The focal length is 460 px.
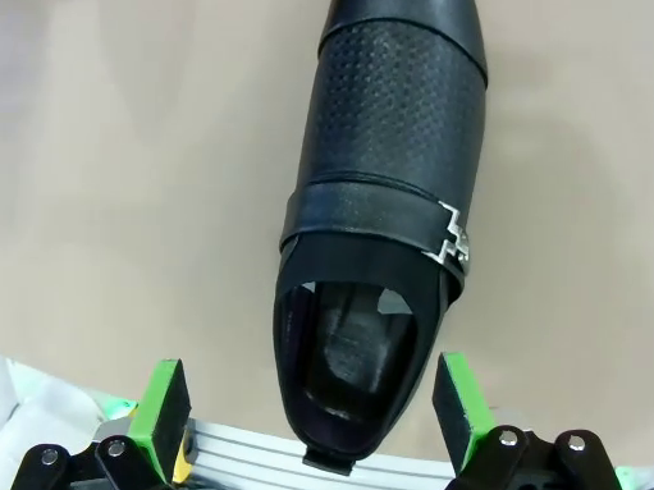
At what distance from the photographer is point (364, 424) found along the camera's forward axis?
0.205m

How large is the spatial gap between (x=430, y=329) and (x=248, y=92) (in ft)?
0.539

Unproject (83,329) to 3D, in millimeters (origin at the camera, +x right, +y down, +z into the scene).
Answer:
(-196, 70, 336)

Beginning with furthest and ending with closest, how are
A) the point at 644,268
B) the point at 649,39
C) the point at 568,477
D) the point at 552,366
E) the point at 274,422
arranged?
1. the point at 274,422
2. the point at 552,366
3. the point at 644,268
4. the point at 649,39
5. the point at 568,477

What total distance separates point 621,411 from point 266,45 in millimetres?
340

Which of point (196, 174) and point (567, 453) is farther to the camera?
point (196, 174)

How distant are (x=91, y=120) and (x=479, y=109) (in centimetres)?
24.2

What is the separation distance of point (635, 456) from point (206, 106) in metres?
0.402

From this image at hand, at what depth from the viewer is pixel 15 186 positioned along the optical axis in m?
0.307

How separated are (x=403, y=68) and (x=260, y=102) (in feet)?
0.318

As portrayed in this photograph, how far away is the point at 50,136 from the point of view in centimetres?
28.7

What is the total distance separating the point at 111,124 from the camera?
27.6 centimetres

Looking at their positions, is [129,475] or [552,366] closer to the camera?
[129,475]

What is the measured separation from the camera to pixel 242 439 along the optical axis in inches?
20.57

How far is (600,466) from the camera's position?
78 millimetres

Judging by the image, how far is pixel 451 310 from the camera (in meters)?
0.273

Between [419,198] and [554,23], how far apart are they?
0.137m

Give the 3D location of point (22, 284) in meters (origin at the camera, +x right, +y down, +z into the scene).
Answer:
(-0.260, 0.036, 0.337)

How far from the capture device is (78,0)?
25.1 cm

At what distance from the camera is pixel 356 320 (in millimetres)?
194

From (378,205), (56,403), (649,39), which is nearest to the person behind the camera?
(378,205)

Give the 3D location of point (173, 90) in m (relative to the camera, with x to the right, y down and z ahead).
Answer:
(-0.093, -0.094, 0.261)

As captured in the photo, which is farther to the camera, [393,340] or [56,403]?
[56,403]
